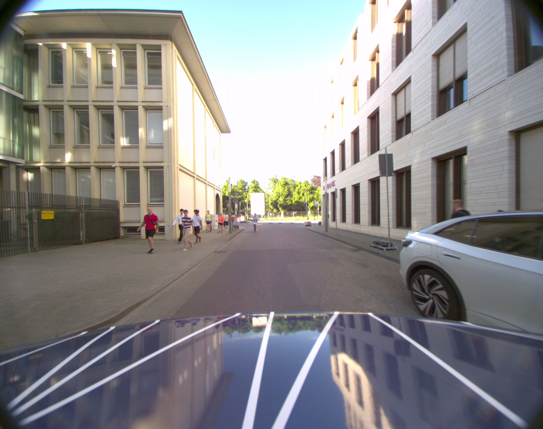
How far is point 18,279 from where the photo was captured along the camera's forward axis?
4.62 meters

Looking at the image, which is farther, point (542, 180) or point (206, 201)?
point (206, 201)

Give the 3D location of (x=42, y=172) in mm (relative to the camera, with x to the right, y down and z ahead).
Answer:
(-12362, -2371, 10255)

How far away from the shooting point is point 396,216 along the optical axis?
10.0m

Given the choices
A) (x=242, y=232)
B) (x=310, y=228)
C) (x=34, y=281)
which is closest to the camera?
(x=34, y=281)

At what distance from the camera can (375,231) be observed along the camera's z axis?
11.7 meters

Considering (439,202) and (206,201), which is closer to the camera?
(439,202)

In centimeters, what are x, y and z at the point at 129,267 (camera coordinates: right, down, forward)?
(-454, 161, 604)

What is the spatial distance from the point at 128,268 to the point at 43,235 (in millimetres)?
3968

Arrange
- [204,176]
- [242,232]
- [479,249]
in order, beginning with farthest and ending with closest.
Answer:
[242,232] > [204,176] > [479,249]

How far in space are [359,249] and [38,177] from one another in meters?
17.5

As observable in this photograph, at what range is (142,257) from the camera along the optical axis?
7.35 metres

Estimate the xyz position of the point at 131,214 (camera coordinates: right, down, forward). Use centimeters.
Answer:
(-784, -12, 1063)

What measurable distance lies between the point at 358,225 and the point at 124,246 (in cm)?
1443

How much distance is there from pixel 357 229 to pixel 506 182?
8.90 metres

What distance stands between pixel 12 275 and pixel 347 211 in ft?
55.1

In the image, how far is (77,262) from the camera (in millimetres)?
6219

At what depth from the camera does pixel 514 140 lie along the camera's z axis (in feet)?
17.0

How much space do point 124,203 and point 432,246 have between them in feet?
43.6

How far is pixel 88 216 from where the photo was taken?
863 cm

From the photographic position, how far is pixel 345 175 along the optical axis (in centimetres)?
1596

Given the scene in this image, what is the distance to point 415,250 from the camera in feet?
9.87

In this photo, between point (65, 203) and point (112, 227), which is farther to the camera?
point (112, 227)
